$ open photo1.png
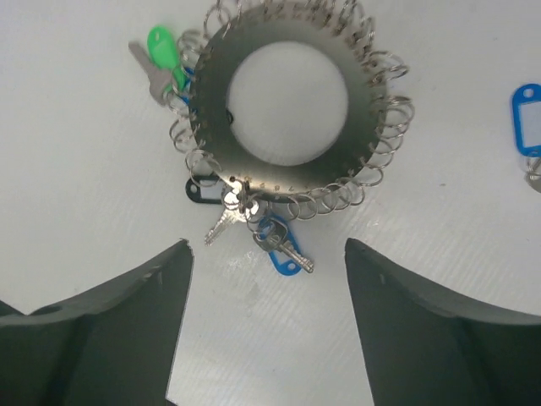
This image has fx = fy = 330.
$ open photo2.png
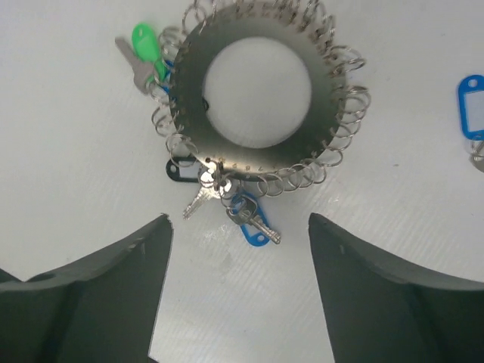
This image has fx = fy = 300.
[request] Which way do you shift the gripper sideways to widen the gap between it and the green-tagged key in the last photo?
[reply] right
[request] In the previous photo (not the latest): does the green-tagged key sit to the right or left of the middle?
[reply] left
